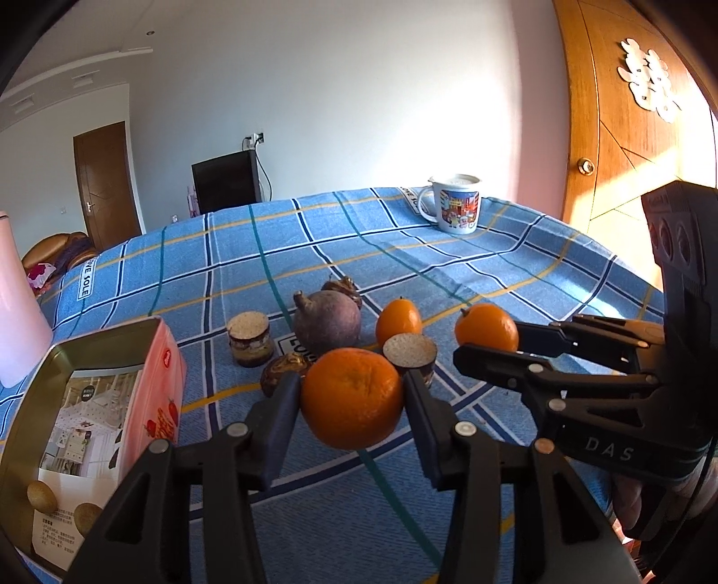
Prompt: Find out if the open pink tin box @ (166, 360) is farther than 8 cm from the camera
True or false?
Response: True

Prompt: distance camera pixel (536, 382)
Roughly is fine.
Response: Roughly 9 cm from the viewpoint.

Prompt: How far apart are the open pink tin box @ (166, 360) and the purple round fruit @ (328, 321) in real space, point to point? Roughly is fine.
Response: I'd say 12 cm.

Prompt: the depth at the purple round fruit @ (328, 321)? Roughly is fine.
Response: 18 cm, roughly.

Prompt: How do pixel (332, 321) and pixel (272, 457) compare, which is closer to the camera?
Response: Pixel (272, 457) is closest.

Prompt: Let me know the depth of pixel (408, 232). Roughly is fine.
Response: 44 cm or so.

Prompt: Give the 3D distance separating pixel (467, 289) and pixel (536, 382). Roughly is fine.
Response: Approximately 19 cm.

